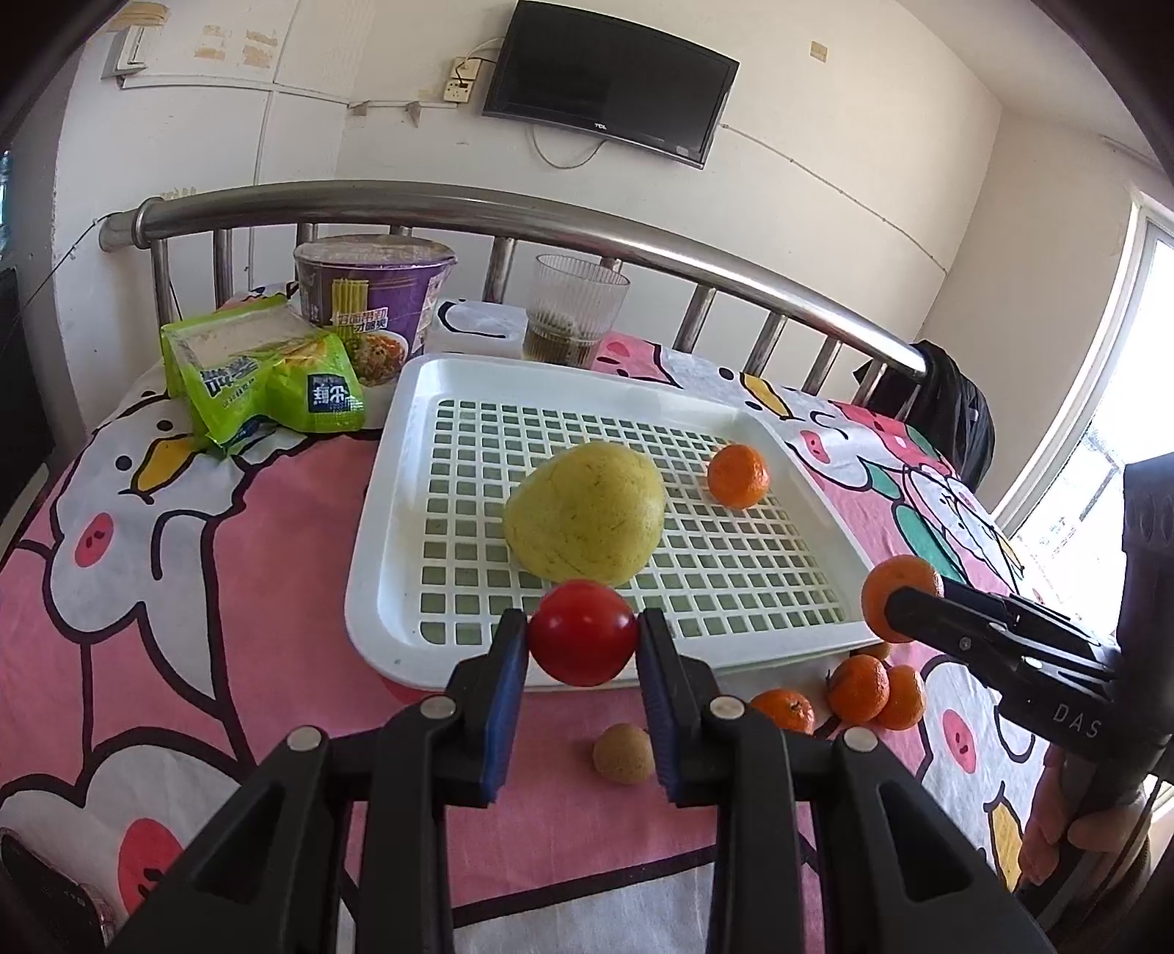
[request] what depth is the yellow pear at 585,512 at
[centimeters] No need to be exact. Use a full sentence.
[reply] Along the camera's viewing axis, the yellow pear at 585,512 is 18 centimeters out.
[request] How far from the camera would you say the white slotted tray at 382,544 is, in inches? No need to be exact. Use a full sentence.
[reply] The depth of the white slotted tray at 382,544 is 7 inches.
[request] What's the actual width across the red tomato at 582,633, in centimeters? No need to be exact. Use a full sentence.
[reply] To grasp the red tomato at 582,633, the gripper must open about 3 centimeters.
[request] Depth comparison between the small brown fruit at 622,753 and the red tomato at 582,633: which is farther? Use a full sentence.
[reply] Ranking the small brown fruit at 622,753 and the red tomato at 582,633 by depth, the farther comes out as the small brown fruit.
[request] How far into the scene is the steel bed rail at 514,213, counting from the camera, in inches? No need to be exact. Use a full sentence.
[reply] The camera is separated from the steel bed rail at 514,213 by 18 inches.
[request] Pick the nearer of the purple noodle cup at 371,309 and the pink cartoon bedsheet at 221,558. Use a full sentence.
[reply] Of the purple noodle cup at 371,309 and the pink cartoon bedsheet at 221,558, the shallower in depth is the pink cartoon bedsheet.
